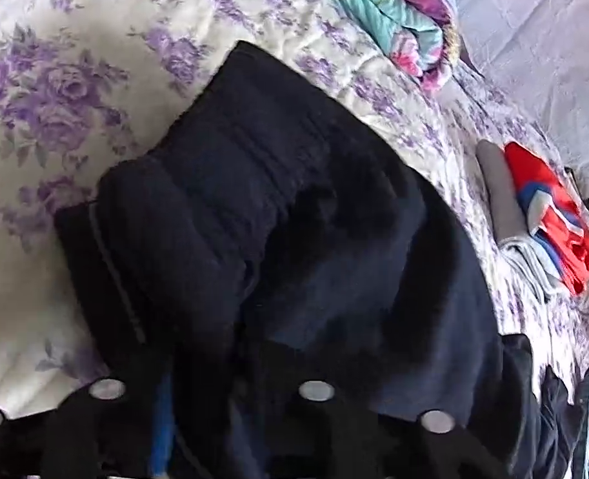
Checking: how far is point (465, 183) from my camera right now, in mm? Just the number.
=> 470
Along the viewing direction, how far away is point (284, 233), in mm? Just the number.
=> 130
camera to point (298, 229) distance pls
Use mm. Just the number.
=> 132
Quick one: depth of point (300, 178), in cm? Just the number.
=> 13.7
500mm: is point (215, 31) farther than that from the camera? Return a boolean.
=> false
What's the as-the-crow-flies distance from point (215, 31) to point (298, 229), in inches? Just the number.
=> 6.9
